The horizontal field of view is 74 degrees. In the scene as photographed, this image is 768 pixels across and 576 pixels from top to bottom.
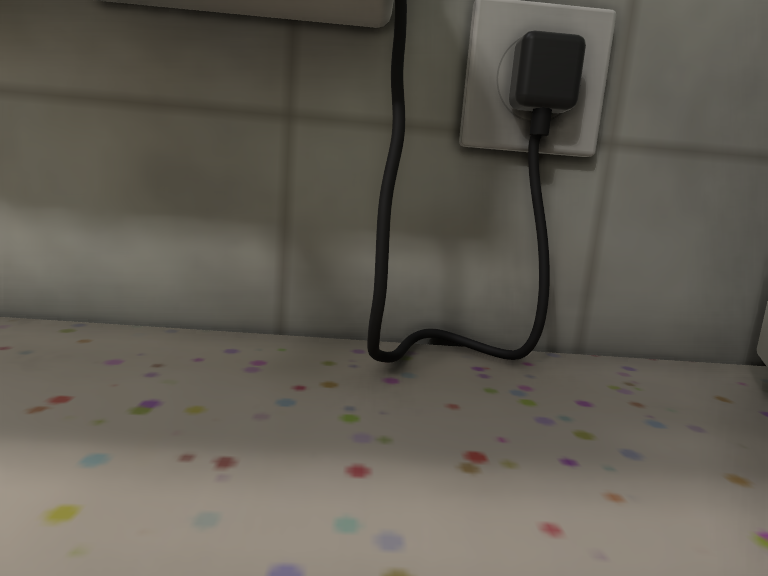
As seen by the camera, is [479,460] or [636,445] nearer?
[479,460]

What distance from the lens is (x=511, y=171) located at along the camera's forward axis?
32.4 centimetres

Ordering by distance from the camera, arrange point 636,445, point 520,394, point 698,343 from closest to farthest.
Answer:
1. point 636,445
2. point 520,394
3. point 698,343

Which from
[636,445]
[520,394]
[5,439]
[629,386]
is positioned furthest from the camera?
[629,386]

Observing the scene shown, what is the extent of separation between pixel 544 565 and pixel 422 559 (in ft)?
0.110

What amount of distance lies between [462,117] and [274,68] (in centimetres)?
11.8

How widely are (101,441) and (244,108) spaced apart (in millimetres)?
209

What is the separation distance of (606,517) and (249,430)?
13.1 cm

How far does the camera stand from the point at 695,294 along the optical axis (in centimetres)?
34.4

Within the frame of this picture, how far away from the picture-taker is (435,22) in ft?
1.001

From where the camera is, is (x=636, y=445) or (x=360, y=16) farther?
(x=360, y=16)

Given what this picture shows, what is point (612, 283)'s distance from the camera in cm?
34.0

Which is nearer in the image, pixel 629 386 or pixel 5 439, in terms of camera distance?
pixel 5 439

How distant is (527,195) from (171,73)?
0.232 m

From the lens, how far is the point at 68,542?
5.25 inches

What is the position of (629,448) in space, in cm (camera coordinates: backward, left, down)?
(-21.1, -10.2, 6.7)

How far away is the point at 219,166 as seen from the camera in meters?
0.316

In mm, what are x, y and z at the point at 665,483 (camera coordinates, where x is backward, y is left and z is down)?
(-186, -103, 72)

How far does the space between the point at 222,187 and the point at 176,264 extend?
5.8 centimetres

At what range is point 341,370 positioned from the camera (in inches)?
10.81

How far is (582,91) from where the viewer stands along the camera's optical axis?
305 millimetres

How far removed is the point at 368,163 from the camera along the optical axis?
0.319 meters

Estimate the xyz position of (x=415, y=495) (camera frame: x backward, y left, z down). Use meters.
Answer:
(-0.166, -0.010, 0.068)
